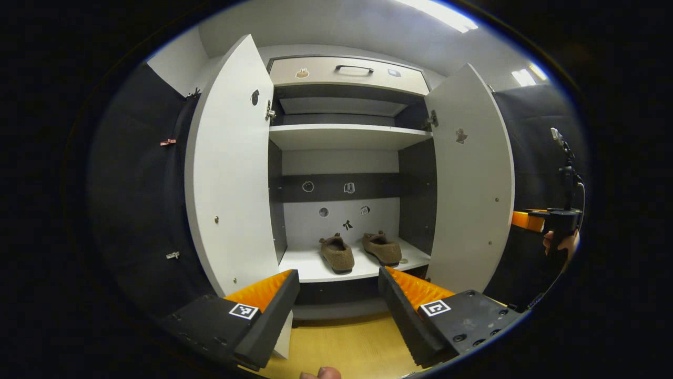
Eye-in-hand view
From the look of it, the spot at pixel x=338, y=200 is 680 mm from the camera.
Checking the spot at pixel x=282, y=196 against the spot at pixel x=213, y=177, the farther from the camera turns out to be the spot at pixel x=282, y=196.
The distance from the camera to the spot at pixel x=313, y=227 is 665 mm.
Measured from the camera, the spot at pixel x=279, y=111 is 501 mm away.
The spot at pixel x=458, y=202 appears at a camera distance of 344 mm.
The camera is separated from the spot at pixel x=347, y=128 by 413 mm.
